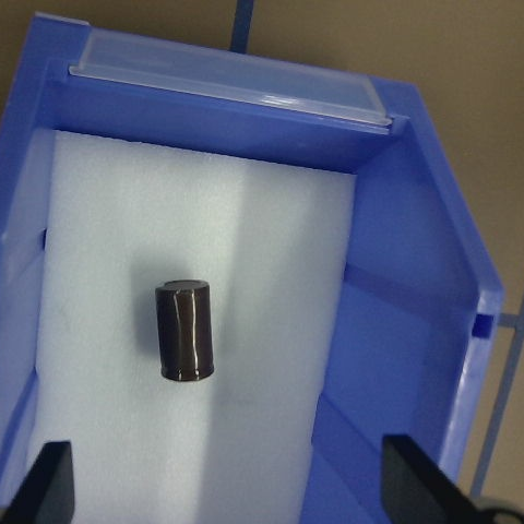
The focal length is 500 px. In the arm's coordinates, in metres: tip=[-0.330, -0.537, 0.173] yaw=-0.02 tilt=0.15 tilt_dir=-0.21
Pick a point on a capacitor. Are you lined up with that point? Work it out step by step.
Capacitor: at (183, 329)
Spot straight below the gripper: (177, 344)
Gap right in the image ≈ 0.004 m
Gap up in the image ≈ 0.009 m
Image right, in the arm's axes = (cos(yaw), sin(yaw)) = (cos(-0.02), sin(-0.02)) = (1.000, -0.020)
Image up, in the arm's axes = (-sin(yaw), cos(yaw)) = (0.020, 1.000)
Move = gap right × image right + gap up × image up = 0.004 × (1.000, -0.020) + 0.009 × (0.020, 1.000) = (0.004, 0.009) m
Goal = tip + move = (-0.330, -0.537) + (0.004, 0.009) = (-0.326, -0.528) m
Distance to move = √(0.004² + 0.009²) = 0.010 m
Lined up (within 0.02 m)? 0.010 < 0.02, so yes
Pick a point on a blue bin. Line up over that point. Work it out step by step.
Blue bin: at (401, 273)
Spot straight below the gripper: (177, 344)
Gap right in the image ≈ 0.113 m
Gap up in the image ≈ 0.039 m
Image right, in the arm's axes = (cos(yaw), sin(yaw)) = (cos(-0.02), sin(-0.02)) = (1.000, -0.020)
Image up, in the arm's axes = (-sin(yaw), cos(yaw)) = (0.020, 1.000)
Move = gap right × image right + gap up × image up = 0.113 × (1.000, -0.020) + 0.039 × (0.020, 1.000) = (0.114, 0.037) m
Goal = tip + move = (-0.330, -0.537) + (0.114, 0.037) = (-0.216, -0.500) m
Distance to move = √(0.114² + 0.037²) = 0.120 m
Lined up to begin with (within 0.02 m)? 0.120 ≥ 0.02, so no
